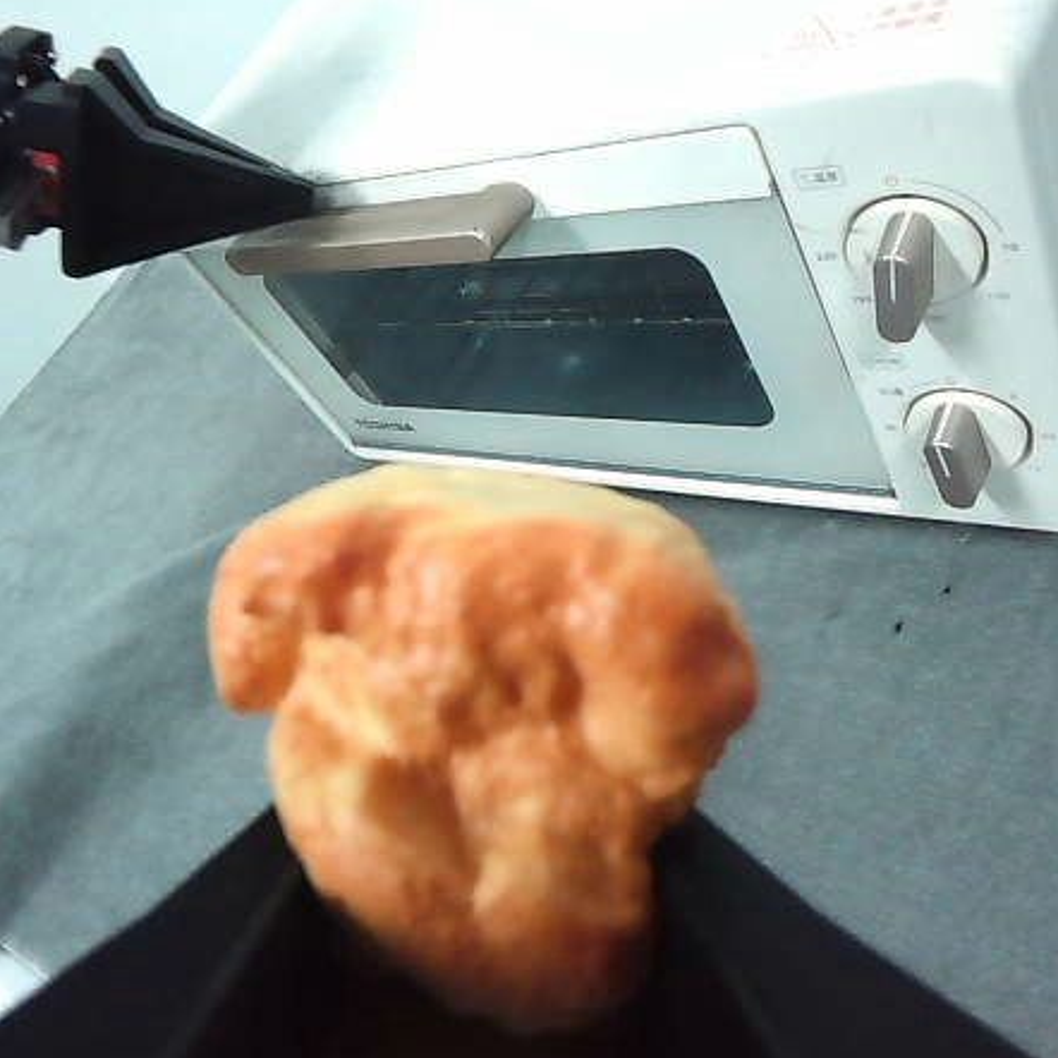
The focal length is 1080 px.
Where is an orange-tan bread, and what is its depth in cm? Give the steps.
Location: (479, 721)
Opposite edges: (212, 598), (681, 814)
Size in the image = √((681 - 212)² + (814 - 598)²) = 516 px
Real size ≈ 4.3 cm
Distance from the camera = focal length · real size / size in the image = 1080 · 4.3 / 516 = 9.0 cm
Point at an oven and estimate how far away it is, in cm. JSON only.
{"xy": [1030, 173], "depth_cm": 26.0}
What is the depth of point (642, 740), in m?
0.084
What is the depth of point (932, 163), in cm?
26.7
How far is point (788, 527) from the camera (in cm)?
45.2
